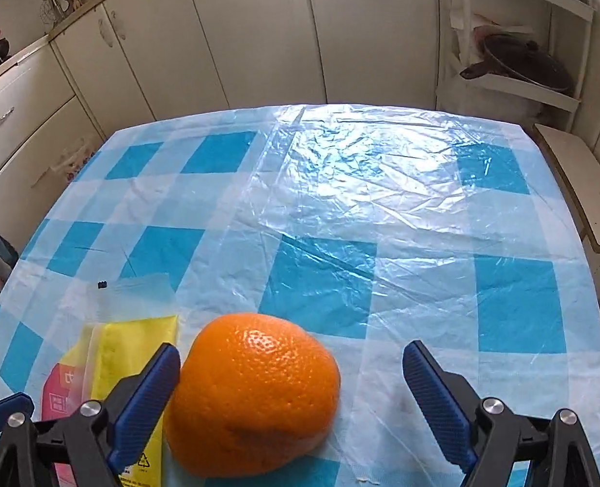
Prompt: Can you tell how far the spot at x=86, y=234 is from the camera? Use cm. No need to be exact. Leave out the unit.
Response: 22

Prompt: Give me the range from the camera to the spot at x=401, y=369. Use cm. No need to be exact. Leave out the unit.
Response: 12

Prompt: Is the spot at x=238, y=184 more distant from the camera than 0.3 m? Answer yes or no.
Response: No

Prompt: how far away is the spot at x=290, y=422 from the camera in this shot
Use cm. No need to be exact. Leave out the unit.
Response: 9

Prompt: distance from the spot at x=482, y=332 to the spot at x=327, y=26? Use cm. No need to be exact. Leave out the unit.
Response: 91

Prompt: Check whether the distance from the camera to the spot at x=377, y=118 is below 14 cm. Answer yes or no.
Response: No

